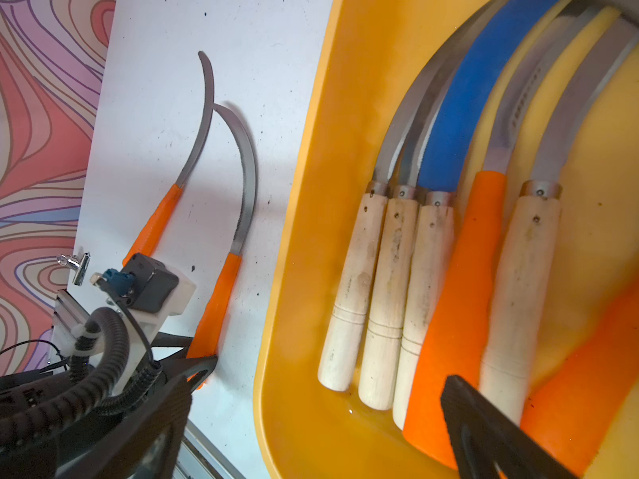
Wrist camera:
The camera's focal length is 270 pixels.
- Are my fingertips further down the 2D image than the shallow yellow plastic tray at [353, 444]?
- No.
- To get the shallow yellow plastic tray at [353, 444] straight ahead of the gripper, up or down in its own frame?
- The gripper should go down.
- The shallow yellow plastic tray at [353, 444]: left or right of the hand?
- Right, as far as I can tell.
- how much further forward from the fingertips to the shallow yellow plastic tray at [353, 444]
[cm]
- Roughly 3.7 centimetres ahead of the tips.
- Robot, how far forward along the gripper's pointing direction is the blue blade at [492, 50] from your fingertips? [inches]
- It's 5.3 inches.
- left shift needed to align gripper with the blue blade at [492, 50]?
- no
